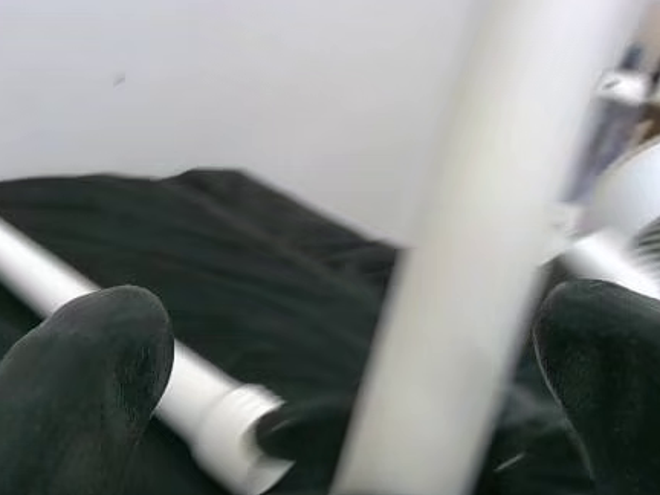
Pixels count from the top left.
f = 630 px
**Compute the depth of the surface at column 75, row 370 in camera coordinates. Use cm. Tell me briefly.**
I'd say 6.8 centimetres.

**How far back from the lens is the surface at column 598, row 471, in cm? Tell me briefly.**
The depth is 8.6 centimetres.

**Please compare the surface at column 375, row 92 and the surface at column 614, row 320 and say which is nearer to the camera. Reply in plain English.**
The surface at column 614, row 320, by the look of it.

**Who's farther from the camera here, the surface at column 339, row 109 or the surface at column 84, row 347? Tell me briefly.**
The surface at column 339, row 109 is further away.

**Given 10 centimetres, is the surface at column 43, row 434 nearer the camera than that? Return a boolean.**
True

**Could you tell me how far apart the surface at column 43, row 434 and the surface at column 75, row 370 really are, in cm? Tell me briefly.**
Around 1.1 centimetres, point to point.

